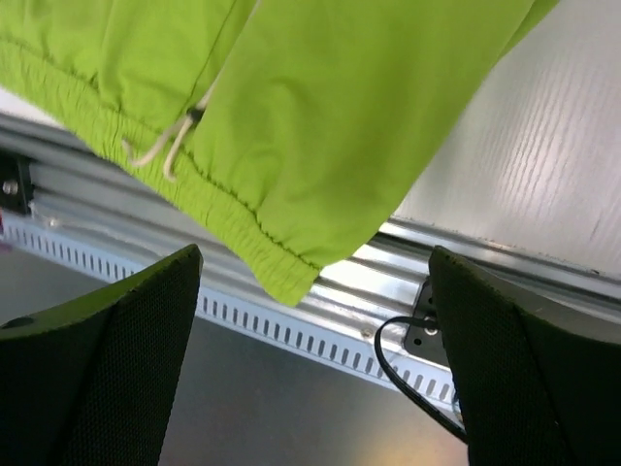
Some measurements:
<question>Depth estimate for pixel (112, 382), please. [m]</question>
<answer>0.084 m</answer>
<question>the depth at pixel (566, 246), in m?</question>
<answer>0.257 m</answer>
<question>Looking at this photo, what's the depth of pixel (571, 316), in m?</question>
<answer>0.078 m</answer>
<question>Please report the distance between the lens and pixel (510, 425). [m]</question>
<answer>0.087 m</answer>
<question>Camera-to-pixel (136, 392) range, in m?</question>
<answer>0.094 m</answer>
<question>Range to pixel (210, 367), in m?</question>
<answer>0.395 m</answer>
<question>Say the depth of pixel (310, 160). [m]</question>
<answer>0.266 m</answer>
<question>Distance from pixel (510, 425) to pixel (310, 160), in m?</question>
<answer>0.209 m</answer>
